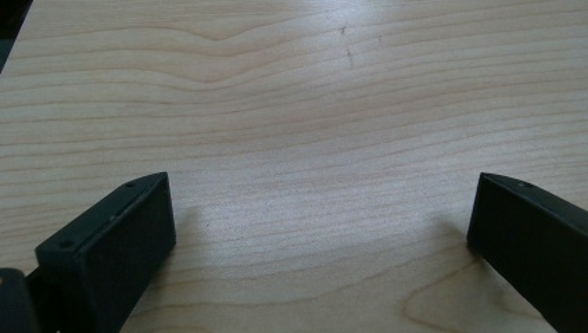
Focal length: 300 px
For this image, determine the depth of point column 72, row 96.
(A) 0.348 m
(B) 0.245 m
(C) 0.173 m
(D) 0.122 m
(D) 0.122 m
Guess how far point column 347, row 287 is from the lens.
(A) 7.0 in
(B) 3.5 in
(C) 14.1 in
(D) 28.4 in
(B) 3.5 in
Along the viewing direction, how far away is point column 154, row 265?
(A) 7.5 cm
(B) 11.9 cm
(A) 7.5 cm
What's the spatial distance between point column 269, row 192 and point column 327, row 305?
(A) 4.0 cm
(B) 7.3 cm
(A) 4.0 cm
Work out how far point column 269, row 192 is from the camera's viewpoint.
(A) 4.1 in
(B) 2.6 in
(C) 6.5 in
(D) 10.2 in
(A) 4.1 in
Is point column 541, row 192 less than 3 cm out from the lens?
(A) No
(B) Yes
(A) No
